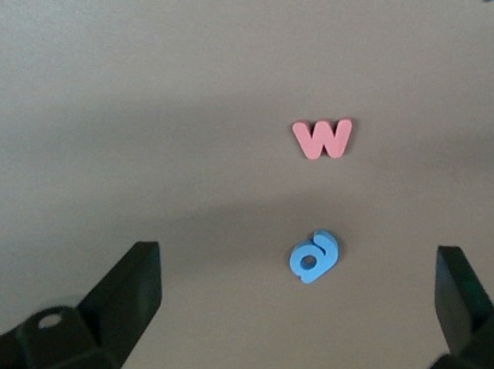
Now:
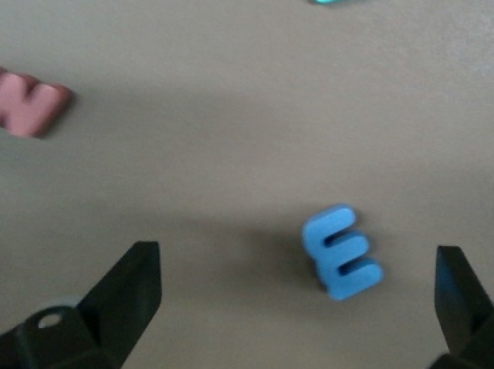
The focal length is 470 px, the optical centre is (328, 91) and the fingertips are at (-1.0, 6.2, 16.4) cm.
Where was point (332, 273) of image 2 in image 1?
out of view
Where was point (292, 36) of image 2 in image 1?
[484, 27]
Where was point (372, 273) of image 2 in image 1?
out of view
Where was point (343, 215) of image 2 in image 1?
out of view
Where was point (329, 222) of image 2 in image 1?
out of view
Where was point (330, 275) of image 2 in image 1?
out of view
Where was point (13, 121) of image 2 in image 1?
[330, 149]
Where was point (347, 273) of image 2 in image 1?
out of view
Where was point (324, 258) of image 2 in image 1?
out of view
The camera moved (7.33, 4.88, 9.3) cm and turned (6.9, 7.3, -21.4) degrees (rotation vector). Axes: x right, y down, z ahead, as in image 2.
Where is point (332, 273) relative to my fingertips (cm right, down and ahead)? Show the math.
In image 1: out of view, so can't triangulate
Depth by eye ~ 19.7 cm
Right of the camera = (x - centre x) * depth / focal length = (332 - 328) * 19.7 / 470 = 0.2 cm
Down from the camera = (y - centre y) * depth / focal length = (273 - 91) * 19.7 / 470 = 7.6 cm
Offset = (right, down, depth) - fingertips = (0.2, 7.6, 19.7) - (-1.0, 6.2, 16.4) = (1.2, 1.4, 3.3) cm
Between the fingers? no
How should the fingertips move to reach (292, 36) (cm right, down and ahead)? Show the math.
In image 1: (484, 27)
Lens distortion: small
Without the rotation = (484, 27) rotated by (-6.9, -7.3, 21.4) degrees = (423, 132)
Disparity in x = 423 - 292 = 131 px
Pixels from centre = 423 - 328 = 95 px
Depth = (focal length * move right - pixels from centre * move ahead) / disparity = (470 * 7.33 - 95 * 9.3) / 131 = (3445.1 - 883.5) / 131 = 2561.6 / 131 = 19.6 cm
Right of the camera = (x - centre x) * depth / focal length = (292 - 328) * 19.6 / 470 = -1.5 cm
Down from the camera = (y - centre y) * depth / focal length = (36 - 91) * 19.6 / 470 = -2.3 cm
Offset = (right, down, depth) - fingertips = (-1.5, -2.3, 19.6) - (-1.0, 6.2, 16.4) = (-0.5, -8.5, 3.2) cm
Between the fingers? no
